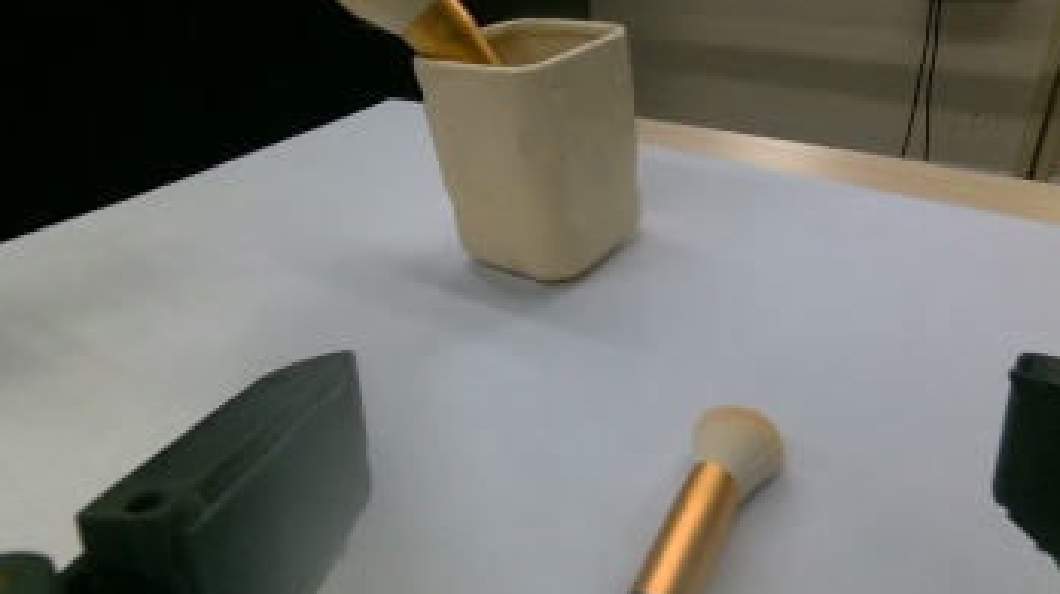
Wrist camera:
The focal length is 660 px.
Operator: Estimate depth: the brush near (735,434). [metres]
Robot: 0.208 m
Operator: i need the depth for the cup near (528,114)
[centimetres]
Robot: 27.8 cm
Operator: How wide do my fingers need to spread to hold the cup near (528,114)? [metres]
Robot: 0.097 m
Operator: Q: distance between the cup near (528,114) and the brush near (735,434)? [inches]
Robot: 6.3 in
